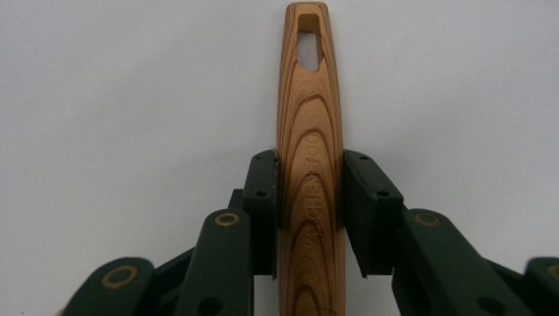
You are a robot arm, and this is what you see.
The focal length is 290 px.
sensor-to-spot at pixel (x=12, y=179) distance = 0.111 m
wooden handle (x, y) = (x=310, y=119)
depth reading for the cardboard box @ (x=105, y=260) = not visible
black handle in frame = false
measured depth of the spot at pixel (x=223, y=26) = 0.112 m
